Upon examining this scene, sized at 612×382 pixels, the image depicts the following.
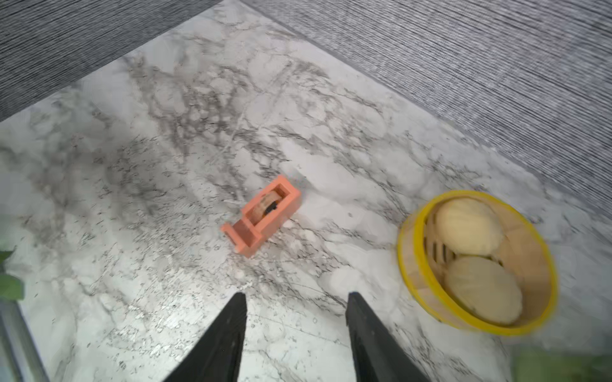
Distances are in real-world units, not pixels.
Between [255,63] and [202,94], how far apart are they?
15.0 centimetres

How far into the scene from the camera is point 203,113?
0.459 m

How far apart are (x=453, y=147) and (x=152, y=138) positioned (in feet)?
1.957

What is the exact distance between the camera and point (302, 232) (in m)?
0.349

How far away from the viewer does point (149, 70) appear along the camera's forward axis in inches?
20.33

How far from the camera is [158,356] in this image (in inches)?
10.99

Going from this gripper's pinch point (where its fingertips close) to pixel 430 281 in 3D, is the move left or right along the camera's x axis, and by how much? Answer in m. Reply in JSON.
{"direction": "right", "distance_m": 0.160}

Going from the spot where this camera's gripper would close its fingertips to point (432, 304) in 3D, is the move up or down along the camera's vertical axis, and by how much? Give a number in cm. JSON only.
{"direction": "down", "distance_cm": 9.3}

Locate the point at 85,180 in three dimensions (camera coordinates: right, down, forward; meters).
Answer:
(-0.389, -0.008, 0.390)

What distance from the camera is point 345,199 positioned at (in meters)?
0.374

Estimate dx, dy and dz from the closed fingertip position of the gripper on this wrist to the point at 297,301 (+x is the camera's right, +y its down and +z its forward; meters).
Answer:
(-0.003, 0.105, 0.211)

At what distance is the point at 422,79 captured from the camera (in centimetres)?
43.4

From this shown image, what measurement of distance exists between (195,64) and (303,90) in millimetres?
277

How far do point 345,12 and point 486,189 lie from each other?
44.1 cm

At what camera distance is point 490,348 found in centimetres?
28.2

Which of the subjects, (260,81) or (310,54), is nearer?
(260,81)

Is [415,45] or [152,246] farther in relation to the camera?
[415,45]

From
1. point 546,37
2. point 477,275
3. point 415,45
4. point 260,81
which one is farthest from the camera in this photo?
point 260,81

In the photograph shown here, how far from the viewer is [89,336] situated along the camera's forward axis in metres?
0.288

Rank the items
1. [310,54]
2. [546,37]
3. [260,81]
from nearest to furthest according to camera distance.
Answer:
[546,37], [260,81], [310,54]

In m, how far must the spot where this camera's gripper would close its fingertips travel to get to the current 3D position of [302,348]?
0.241

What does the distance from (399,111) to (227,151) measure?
367 millimetres

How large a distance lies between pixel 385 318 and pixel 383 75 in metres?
0.459

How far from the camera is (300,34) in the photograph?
57.8 cm

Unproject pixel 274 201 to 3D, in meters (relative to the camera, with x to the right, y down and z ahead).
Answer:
(-0.035, 0.021, 0.309)

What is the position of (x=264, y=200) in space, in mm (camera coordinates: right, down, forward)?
(-48, 19, 299)

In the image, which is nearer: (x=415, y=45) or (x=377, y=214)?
(x=377, y=214)
